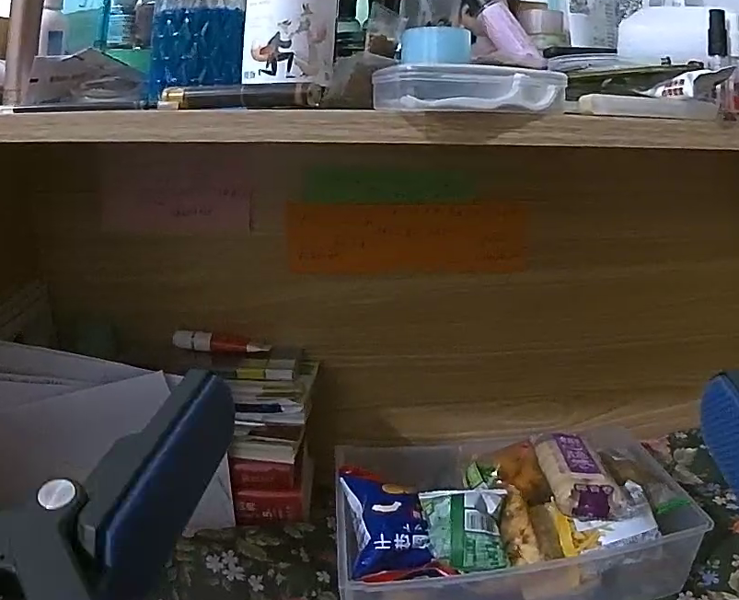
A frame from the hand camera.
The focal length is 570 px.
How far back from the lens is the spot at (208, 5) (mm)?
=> The distance between the lens and the spot at (208, 5) is 273 millimetres.
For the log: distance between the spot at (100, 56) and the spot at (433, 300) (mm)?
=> As the crow flies, the spot at (100, 56) to the spot at (433, 300) is 339 millimetres.
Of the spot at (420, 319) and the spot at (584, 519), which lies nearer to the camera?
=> Measured from the camera, the closer of the spot at (420, 319) and the spot at (584, 519) is the spot at (584, 519).
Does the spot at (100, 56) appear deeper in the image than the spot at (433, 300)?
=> no
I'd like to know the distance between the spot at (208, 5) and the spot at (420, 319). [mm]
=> Taking depth into account, the spot at (208, 5) and the spot at (420, 319) are 324 millimetres apart.
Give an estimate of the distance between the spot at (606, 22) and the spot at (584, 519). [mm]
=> distance from the spot at (606, 22) to the spot at (584, 519) is roughly 358 millimetres
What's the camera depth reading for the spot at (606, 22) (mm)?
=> By my estimate, the spot at (606, 22) is 358 millimetres from the camera.
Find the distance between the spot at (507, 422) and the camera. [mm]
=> The spot at (507, 422) is at a depth of 545 millimetres.
